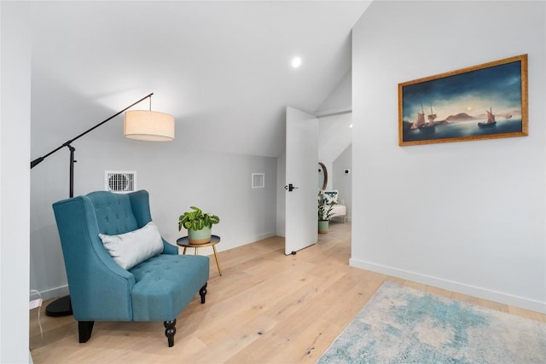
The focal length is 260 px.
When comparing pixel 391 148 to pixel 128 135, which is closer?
pixel 128 135

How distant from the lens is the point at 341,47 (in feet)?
10.7

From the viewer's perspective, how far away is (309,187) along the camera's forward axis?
3957 millimetres

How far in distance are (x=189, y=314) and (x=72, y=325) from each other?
83cm

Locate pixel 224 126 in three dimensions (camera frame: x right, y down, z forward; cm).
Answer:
(-62, -71, 328)

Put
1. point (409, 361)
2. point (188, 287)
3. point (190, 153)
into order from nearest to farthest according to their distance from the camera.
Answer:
point (409, 361), point (188, 287), point (190, 153)

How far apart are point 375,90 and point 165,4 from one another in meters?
2.24

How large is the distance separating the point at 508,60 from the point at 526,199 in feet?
3.91

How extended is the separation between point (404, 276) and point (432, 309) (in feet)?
2.07

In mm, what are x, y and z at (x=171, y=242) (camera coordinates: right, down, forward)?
(-1241, 743, 3150)

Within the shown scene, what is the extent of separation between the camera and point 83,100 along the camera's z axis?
6.90ft

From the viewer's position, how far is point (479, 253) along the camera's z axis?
92.9 inches

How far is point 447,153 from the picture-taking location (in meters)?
2.50

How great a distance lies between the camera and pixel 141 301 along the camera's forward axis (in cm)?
159

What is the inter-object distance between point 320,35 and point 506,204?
248cm

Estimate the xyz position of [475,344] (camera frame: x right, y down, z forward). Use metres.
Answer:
(1.32, 1.06, 1.67)

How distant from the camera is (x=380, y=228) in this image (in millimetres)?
2926

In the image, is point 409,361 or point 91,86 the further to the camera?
point 91,86

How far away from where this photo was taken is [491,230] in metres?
2.30

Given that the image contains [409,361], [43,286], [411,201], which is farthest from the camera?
[411,201]

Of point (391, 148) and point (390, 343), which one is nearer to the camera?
point (390, 343)

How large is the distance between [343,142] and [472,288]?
4.24 metres

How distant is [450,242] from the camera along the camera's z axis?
2496mm
